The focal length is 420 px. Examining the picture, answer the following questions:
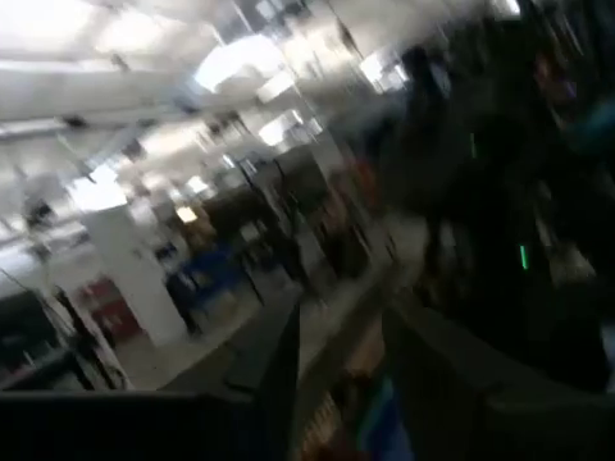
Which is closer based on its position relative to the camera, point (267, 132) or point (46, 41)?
point (46, 41)

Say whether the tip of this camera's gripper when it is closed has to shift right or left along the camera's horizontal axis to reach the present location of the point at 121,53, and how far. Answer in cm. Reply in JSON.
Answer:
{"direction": "left", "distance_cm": 154.2}

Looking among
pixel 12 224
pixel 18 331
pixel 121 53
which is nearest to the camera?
pixel 18 331

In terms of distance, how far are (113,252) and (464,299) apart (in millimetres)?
5667

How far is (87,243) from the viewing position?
529.8cm

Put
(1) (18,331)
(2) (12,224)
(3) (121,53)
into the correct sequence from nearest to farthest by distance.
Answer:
(1) (18,331)
(3) (121,53)
(2) (12,224)

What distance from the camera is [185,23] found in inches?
137.80

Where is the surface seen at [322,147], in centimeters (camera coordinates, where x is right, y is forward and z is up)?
(18.7, 532.6, 105.5)

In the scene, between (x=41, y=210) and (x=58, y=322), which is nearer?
(x=58, y=322)

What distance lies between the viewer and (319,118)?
5292mm

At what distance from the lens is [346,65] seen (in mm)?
5091

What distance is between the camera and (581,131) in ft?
2.936

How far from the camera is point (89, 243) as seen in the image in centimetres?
531.0

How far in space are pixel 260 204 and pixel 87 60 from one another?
2.205 metres

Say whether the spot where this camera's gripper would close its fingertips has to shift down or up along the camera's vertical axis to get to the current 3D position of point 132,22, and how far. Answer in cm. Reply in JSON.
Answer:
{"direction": "up", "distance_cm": 161.2}

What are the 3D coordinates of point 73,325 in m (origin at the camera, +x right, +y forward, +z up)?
(-1.771, 3.094, -0.723)

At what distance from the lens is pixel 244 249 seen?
4.791 meters

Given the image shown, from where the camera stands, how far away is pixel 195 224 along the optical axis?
17.791 ft

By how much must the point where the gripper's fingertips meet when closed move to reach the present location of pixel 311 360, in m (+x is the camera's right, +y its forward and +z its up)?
(0.024, 3.047, -0.973)

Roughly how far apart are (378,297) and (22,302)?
9.140ft

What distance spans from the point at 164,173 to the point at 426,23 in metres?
3.600

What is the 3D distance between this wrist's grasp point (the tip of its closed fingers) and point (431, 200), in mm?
157

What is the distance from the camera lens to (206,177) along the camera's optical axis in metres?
5.390

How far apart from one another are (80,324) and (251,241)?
210.9 centimetres

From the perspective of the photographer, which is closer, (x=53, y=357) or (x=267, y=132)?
(x=53, y=357)

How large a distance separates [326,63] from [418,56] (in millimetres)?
4250

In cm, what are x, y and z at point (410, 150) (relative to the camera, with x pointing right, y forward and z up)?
(6.6, 26.5, 5.1)
